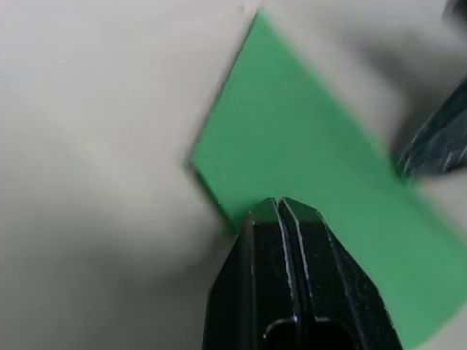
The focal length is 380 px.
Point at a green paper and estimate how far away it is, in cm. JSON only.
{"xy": [279, 138], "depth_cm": 11.7}
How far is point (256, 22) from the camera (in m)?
0.159
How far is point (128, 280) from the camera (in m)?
0.089
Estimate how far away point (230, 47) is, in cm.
14.6
